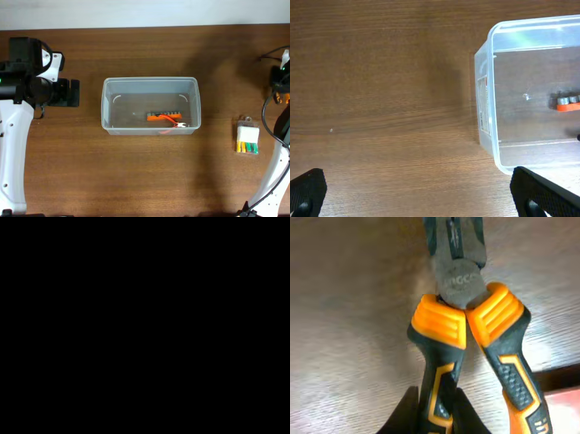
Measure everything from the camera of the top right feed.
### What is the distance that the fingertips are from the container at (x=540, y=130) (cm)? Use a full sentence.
The separation between the fingertips and the container at (x=540, y=130) measures 31.4cm.

